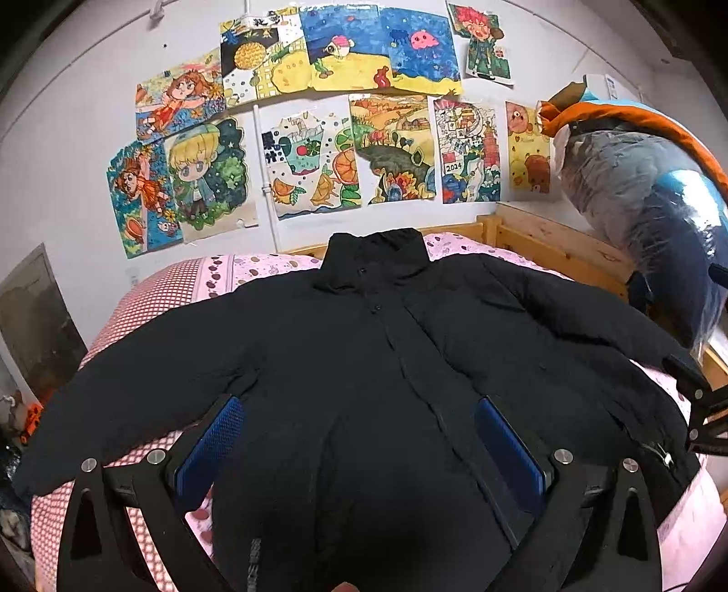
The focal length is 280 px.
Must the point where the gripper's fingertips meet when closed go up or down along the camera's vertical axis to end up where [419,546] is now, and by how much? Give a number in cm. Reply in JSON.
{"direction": "down", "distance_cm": 13.0}

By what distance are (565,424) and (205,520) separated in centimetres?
35.2

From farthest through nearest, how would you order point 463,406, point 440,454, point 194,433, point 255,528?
point 463,406 > point 440,454 > point 255,528 > point 194,433

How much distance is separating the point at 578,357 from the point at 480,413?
33.3 centimetres

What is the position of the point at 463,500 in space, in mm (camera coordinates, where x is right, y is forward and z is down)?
(77, 170, 141)

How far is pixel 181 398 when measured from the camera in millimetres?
281

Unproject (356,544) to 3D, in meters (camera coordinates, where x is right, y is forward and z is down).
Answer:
(-0.004, 0.157, 0.169)

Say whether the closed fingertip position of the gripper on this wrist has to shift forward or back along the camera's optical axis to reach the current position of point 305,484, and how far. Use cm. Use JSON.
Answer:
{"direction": "forward", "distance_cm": 7.5}

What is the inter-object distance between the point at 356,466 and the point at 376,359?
18.8 cm

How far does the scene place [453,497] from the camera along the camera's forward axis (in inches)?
6.86

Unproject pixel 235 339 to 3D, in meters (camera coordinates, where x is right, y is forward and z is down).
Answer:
(-0.186, 0.386, 0.036)

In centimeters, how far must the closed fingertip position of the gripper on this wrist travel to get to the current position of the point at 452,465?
14.5

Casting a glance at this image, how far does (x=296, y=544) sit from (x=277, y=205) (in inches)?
32.45

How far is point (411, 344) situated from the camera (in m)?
0.419

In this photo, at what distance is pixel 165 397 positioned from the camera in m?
0.272

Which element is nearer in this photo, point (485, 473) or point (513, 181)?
point (485, 473)

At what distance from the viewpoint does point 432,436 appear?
0.248m

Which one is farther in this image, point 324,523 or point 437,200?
point 437,200

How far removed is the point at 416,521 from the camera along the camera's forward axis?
164mm

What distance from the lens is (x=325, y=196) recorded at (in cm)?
79.4

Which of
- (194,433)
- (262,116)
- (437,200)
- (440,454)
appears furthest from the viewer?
(437,200)

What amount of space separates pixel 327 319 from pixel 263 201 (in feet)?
1.683

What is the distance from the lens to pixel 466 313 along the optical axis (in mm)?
450

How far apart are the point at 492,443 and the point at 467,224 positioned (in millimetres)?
908

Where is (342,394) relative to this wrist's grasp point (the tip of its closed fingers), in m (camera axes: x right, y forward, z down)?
(-0.023, 0.194, 0.060)

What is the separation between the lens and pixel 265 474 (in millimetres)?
218

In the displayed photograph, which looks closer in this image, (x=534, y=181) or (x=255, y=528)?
(x=255, y=528)
